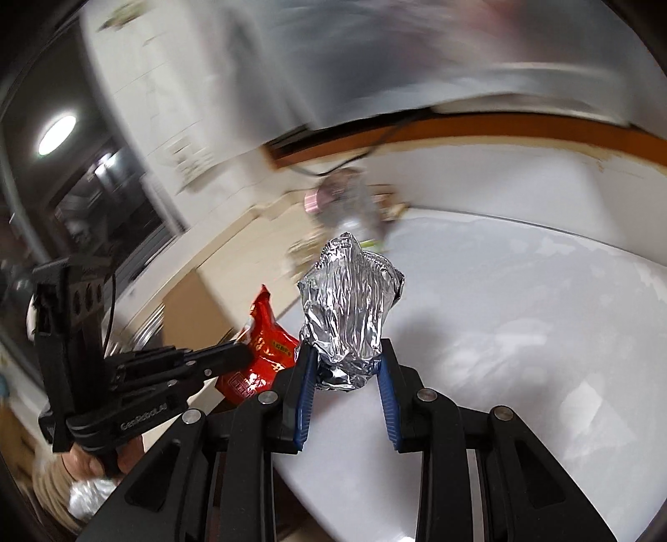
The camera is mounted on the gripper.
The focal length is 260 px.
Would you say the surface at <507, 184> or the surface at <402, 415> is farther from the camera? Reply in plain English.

I'd go with the surface at <507, 184>.

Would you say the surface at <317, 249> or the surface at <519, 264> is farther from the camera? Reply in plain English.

I'd go with the surface at <317, 249>.

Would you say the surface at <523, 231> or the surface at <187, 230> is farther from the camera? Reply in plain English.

I'd go with the surface at <187, 230>.

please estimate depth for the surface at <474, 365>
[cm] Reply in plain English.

The surface at <474, 365> sits about 18.2 centimeters away.

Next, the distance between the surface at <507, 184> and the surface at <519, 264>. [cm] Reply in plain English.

Around 13.7 centimeters.

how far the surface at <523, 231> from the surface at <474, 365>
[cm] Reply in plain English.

19.3 centimeters or so.

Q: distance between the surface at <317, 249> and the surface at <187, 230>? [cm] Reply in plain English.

Roughly 62.5 centimeters.

